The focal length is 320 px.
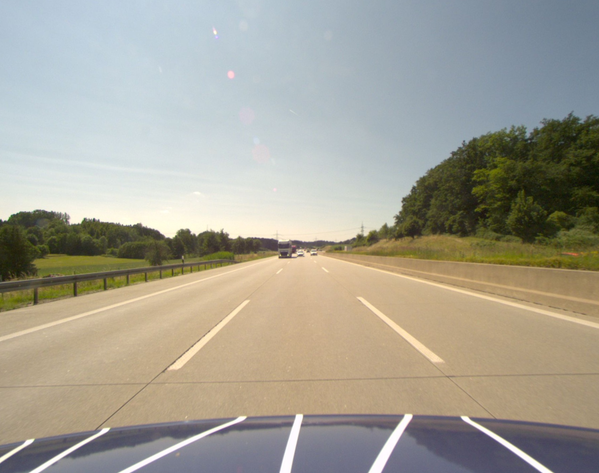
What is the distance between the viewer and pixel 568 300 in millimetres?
7263

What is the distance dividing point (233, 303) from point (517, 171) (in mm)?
82755

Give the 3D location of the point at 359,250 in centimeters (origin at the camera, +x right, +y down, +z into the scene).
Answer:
(711, 183, 3834)

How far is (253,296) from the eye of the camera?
1170 centimetres

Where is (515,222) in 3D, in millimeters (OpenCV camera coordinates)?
(43556, -2693, 65365)

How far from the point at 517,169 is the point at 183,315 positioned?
280 ft

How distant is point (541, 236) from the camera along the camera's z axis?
201 feet

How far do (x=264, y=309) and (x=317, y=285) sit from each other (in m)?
5.66

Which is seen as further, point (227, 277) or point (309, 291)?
point (227, 277)

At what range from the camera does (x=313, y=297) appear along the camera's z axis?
11039mm

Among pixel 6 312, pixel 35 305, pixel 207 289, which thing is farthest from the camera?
pixel 207 289

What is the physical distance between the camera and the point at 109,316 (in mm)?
8739

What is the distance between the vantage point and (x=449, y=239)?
78.5 meters

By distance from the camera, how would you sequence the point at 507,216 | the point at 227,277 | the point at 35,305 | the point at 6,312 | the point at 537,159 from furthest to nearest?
the point at 507,216 → the point at 537,159 → the point at 227,277 → the point at 35,305 → the point at 6,312

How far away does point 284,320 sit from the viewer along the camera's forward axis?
24.7 ft

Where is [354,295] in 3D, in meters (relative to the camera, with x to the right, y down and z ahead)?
(1.91, 2.09, 11.11)

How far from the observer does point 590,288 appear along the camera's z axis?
265 inches

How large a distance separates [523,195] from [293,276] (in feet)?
217

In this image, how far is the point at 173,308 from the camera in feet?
31.9

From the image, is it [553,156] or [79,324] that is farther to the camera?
[553,156]

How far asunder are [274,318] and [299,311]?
41.0 inches

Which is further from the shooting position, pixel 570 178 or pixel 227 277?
pixel 570 178

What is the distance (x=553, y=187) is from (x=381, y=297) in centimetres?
8055
